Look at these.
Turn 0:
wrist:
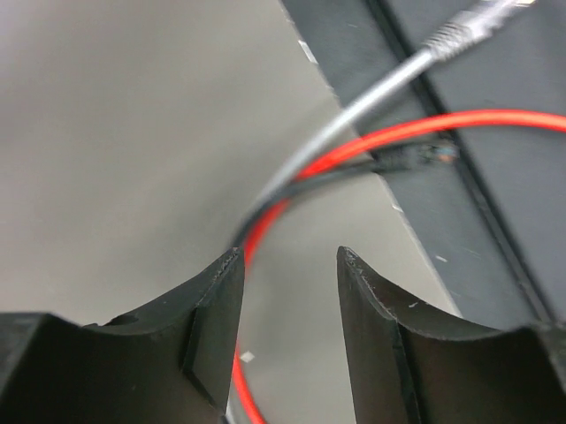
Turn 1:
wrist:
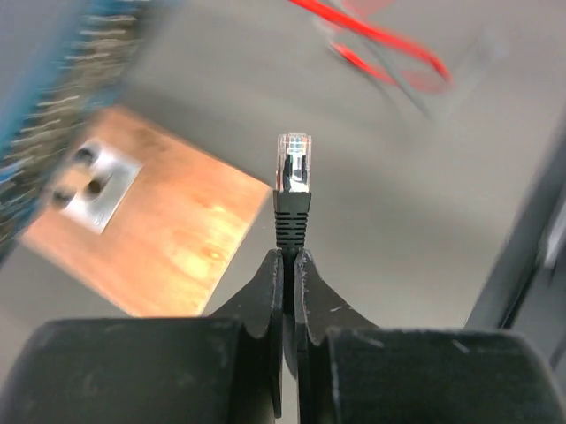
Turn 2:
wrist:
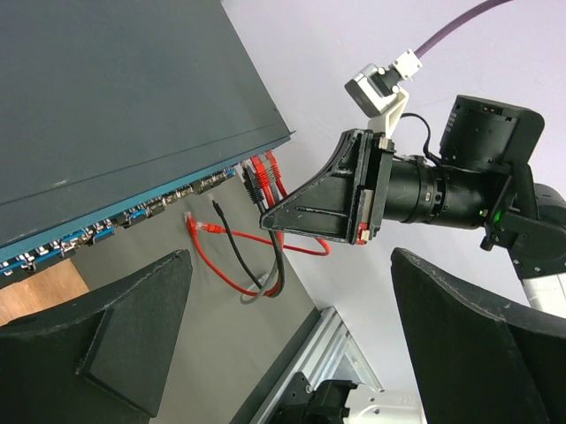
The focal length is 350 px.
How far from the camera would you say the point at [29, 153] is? approx. 0.150 m
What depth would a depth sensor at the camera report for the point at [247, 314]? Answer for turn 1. approx. 0.080 m
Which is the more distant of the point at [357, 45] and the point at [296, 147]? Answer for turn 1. the point at [357, 45]
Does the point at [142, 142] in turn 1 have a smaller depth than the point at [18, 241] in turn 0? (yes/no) no
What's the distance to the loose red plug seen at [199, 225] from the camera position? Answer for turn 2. approx. 0.619 m
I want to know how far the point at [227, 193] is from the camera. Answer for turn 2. approx. 0.716 m
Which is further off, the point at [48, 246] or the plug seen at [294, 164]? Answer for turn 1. the point at [48, 246]
